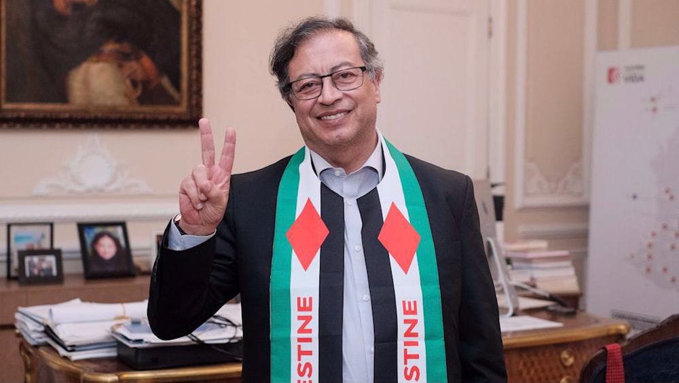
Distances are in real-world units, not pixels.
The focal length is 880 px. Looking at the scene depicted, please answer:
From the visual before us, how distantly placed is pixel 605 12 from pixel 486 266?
425 cm

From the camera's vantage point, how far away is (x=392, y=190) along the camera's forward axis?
2023 mm

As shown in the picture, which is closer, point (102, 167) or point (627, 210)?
point (102, 167)

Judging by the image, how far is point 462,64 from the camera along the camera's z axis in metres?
5.33

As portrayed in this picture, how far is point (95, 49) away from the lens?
167 inches

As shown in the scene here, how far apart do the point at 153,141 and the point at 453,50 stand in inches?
75.4

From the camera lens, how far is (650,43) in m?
5.97

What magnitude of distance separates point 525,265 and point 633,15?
2.66 metres

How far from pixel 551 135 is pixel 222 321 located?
3.65 m

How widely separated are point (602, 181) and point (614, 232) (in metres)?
0.31

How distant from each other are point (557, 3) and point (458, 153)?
1188mm

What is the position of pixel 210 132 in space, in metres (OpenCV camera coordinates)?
(-0.26, -0.12, 1.81)

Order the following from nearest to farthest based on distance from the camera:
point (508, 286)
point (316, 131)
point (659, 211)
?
point (316, 131) → point (508, 286) → point (659, 211)

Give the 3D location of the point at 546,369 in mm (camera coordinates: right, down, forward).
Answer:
(665, 571, 2842)

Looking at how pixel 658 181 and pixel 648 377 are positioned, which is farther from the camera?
pixel 658 181

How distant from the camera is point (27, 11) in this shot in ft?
13.4

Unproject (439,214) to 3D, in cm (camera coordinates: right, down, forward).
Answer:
(23, 5, 201)

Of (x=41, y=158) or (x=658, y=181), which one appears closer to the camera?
(x=41, y=158)

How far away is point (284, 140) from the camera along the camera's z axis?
4777mm

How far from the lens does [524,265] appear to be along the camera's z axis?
4.01 meters

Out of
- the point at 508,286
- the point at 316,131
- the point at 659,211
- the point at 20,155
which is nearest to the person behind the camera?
the point at 316,131

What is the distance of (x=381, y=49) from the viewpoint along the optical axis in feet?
16.5

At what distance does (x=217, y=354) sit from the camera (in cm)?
244
